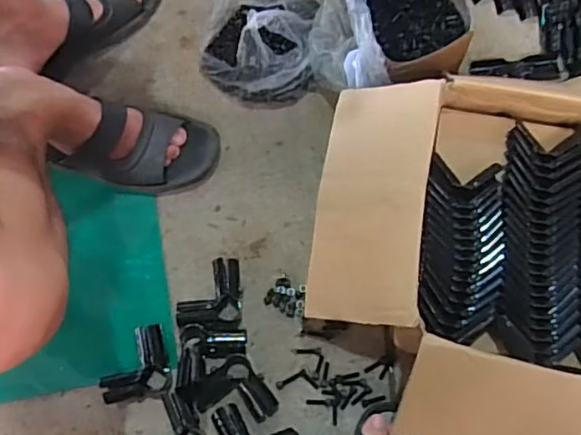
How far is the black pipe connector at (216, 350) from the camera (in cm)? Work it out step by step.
Endpoints: (179, 356), (246, 355)
Actual size ≈ 8.3 cm
Size in the image = sqrt((246 - 179)^2 + (356 - 355)^2) = 67 px
Focal length ≈ 600 px
Distance = focal length * actual size / size in the image = 600 * 8.3 / 67 = 74.3 cm
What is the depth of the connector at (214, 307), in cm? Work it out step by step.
Endpoints: (220, 256), (220, 328)
Actual size ≈ 9.1 cm
Size in the image = 328 - 256 = 72 px
Distance = focal length * actual size / size in the image = 600 * 9.1 / 72 = 75.8 cm
